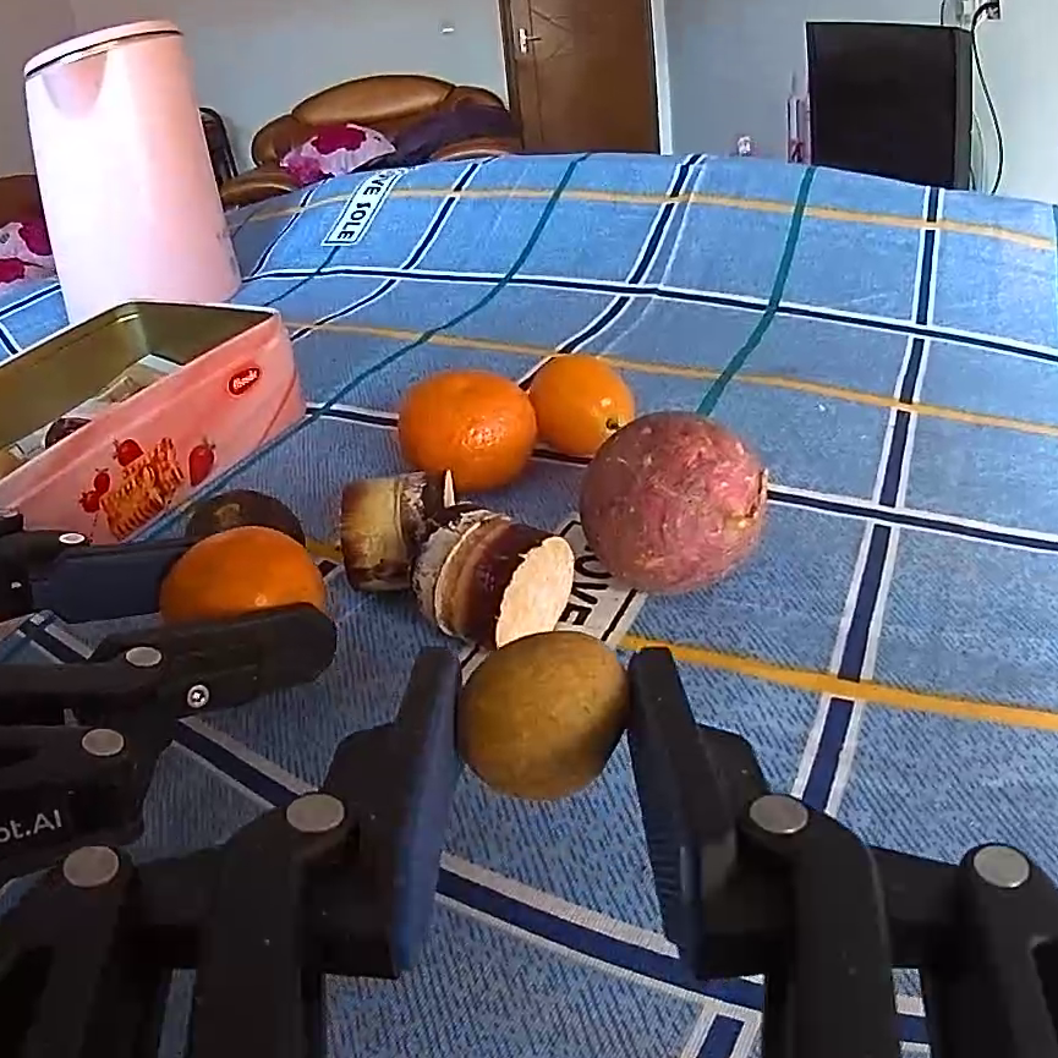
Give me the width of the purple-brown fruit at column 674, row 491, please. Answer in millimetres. Looks like 47 mm.
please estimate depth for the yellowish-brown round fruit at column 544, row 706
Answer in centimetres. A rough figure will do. It's roughly 11 cm from the lens.
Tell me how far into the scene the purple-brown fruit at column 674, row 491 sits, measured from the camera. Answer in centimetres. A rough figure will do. The purple-brown fruit at column 674, row 491 sits about 18 cm away.
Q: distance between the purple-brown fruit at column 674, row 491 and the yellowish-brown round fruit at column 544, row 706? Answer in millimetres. About 88 mm.
